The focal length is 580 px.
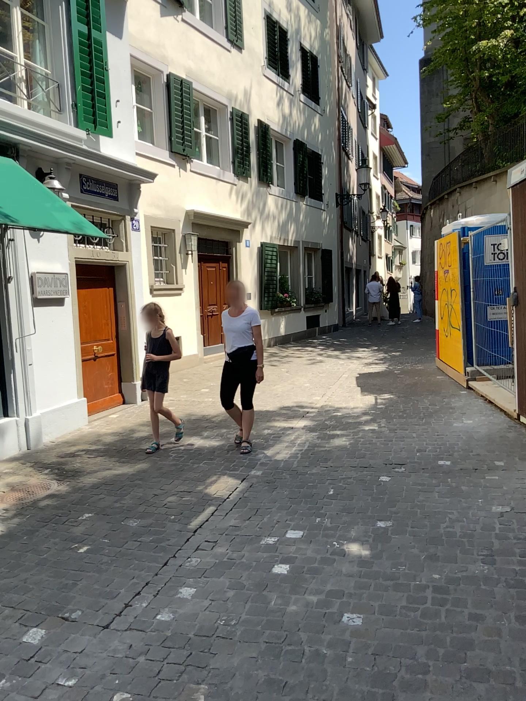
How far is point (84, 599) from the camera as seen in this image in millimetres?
3020

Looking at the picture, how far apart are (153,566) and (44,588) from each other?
0.59m

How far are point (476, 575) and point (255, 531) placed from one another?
1378 mm

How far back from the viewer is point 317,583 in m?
3.05

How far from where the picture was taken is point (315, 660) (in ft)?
8.00

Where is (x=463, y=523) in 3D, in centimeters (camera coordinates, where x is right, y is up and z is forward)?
(123, -108, 362)

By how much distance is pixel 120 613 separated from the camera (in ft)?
9.47

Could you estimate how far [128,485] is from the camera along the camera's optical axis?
4684mm

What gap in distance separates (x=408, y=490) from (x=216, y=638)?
6.80 ft

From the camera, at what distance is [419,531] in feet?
11.7

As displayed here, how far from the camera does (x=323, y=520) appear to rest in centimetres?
385

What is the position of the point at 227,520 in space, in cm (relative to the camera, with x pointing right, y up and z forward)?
(-25, -116, 395)

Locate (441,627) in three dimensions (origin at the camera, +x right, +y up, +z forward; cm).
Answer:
(78, -123, 258)

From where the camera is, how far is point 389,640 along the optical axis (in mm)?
2520

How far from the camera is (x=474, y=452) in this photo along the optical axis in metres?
4.98
